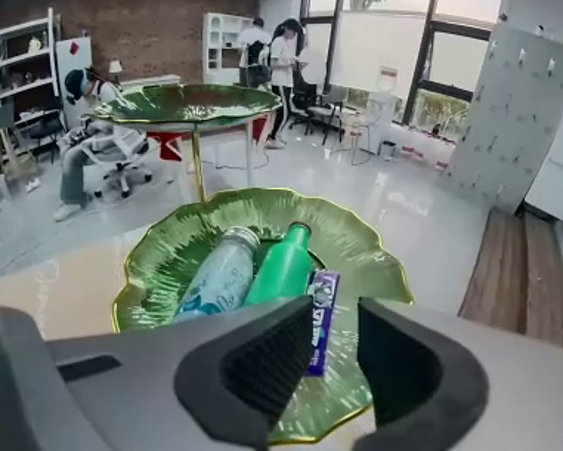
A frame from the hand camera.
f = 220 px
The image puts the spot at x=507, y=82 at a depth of 43.6 inches.
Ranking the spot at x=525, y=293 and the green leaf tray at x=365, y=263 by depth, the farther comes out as the spot at x=525, y=293.
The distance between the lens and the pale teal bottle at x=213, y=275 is 5.6 inches.
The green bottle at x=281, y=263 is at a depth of 6.0 inches.
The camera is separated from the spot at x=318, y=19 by 120.6 inches.
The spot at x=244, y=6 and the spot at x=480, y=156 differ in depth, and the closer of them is the spot at x=480, y=156.
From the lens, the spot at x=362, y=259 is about 7.0 inches away.
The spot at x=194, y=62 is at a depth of 150.3 inches.
